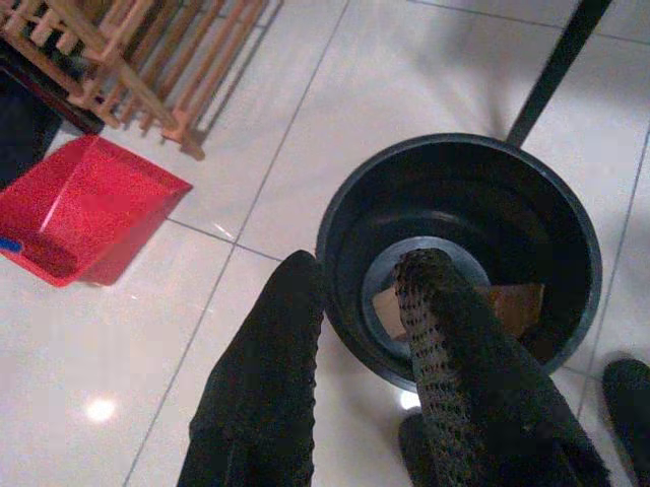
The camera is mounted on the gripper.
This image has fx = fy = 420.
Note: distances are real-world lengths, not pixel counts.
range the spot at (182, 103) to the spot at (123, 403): 19.0 in
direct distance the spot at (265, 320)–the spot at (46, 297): 31.0 in
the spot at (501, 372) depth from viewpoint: 2.4 in
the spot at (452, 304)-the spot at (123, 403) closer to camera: The spot at (452, 304)
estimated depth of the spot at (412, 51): 28.4 in
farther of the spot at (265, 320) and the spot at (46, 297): The spot at (46, 297)
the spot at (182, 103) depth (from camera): 26.6 in
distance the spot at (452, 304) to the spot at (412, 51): 29.2 in
